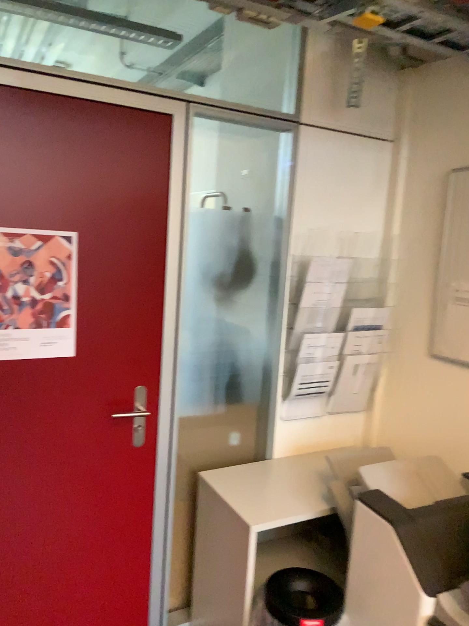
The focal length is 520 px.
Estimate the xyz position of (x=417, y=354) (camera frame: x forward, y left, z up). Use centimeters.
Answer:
(218, -77, -20)

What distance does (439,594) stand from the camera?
1342 mm

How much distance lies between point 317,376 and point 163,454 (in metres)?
0.72

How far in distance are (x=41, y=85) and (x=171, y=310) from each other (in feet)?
2.81

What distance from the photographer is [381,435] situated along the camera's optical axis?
2365mm

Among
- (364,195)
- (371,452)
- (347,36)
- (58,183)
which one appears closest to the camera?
(58,183)

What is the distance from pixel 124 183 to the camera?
1.78 meters

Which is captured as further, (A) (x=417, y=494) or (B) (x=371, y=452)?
(B) (x=371, y=452)

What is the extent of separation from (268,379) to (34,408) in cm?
94

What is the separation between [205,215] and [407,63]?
1.06m

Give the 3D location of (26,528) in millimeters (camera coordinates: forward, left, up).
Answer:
(1790, 712, -764)

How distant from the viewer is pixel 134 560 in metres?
2.01

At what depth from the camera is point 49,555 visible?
1.84 m

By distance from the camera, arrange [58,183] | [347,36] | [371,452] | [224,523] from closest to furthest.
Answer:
[58,183], [224,523], [347,36], [371,452]

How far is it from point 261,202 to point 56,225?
3.02ft

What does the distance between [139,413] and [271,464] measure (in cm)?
63

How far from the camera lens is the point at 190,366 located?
217 centimetres

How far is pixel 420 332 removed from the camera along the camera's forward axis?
217 centimetres

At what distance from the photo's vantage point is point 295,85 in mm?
2107

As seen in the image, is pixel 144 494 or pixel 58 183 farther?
pixel 144 494

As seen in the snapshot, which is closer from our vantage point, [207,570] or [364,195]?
[207,570]

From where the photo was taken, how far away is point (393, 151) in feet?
7.56

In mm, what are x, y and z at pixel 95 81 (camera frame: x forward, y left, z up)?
(1688, 449, 732)
